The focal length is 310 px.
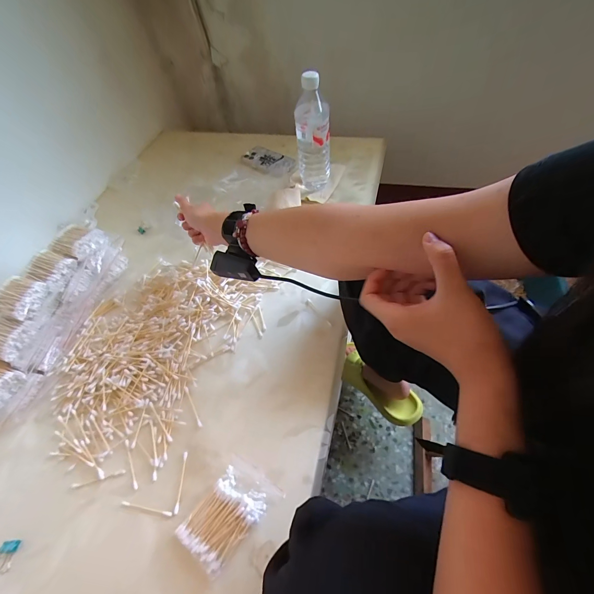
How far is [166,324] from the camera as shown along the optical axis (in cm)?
50.8

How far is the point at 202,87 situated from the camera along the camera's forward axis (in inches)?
35.22

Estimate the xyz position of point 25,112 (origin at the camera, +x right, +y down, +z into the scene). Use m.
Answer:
(-0.593, -0.403, 0.669)

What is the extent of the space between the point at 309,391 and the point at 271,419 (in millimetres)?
66

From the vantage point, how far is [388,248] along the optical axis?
263mm

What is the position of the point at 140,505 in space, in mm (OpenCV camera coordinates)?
(-193, 257, 378)

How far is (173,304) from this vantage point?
53.3 cm

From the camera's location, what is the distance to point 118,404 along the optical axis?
452mm

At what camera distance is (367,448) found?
2.457 feet

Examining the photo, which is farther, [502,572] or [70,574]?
[70,574]

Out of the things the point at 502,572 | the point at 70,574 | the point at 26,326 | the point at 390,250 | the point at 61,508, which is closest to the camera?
the point at 502,572

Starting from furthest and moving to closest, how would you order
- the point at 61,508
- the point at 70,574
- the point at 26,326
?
1. the point at 26,326
2. the point at 61,508
3. the point at 70,574

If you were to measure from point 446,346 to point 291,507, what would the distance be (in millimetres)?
279

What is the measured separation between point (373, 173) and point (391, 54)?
208mm

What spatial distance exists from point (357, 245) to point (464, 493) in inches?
7.78

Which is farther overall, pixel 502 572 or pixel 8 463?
pixel 8 463

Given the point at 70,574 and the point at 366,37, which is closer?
the point at 70,574

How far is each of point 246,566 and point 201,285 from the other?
0.395m

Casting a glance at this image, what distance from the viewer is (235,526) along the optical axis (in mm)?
345

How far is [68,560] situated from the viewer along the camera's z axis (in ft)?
1.163

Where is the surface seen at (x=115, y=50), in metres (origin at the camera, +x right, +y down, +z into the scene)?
(-0.499, -0.678, 0.843)

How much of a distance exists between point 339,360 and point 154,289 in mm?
356

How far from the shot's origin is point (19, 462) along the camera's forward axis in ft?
1.382
